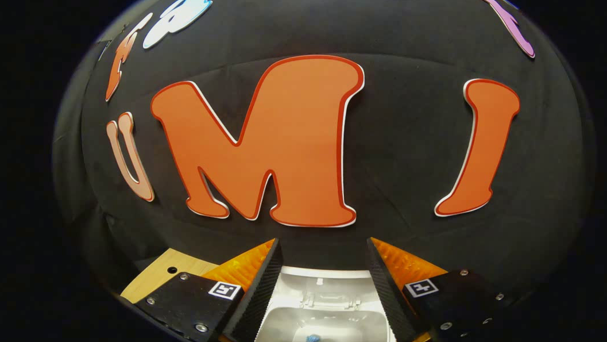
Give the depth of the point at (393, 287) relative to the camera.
Roughly 7.1 centimeters.
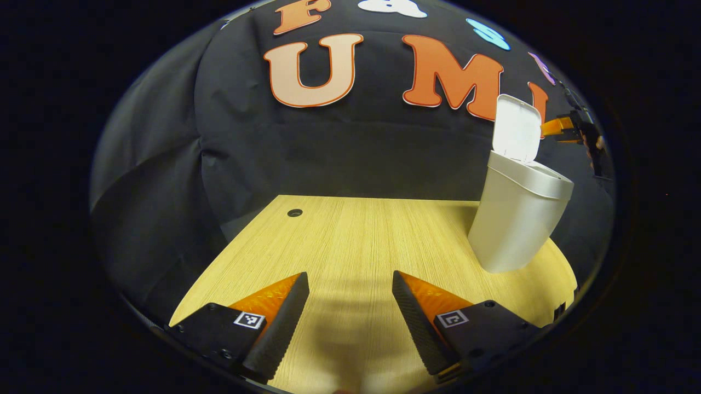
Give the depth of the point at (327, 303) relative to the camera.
Roughly 25.7 centimeters.
